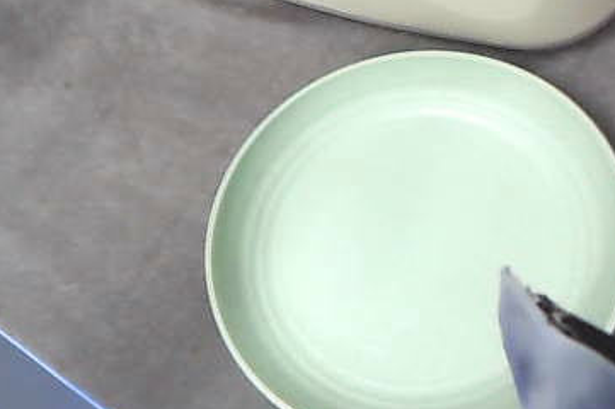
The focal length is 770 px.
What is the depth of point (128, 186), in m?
0.464
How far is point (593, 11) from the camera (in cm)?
36.9
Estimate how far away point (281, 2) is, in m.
0.487
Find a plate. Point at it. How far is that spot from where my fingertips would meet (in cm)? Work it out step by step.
Where the fingertips would meet: pixel (241, 304), depth ≈ 13.4 cm
Plate: pixel (416, 244), depth ≈ 38.1 cm
Forward = object depth - fingertip depth = 38.1 - 13.4 = 24.7 cm
Right of the fingertips ≈ 8.7 cm
Down from the fingertips ≈ 1.8 cm
Total distance = √(forward² + right² + down²) = √(24.7² + 8.7² + 1.8²) = 26.2 cm
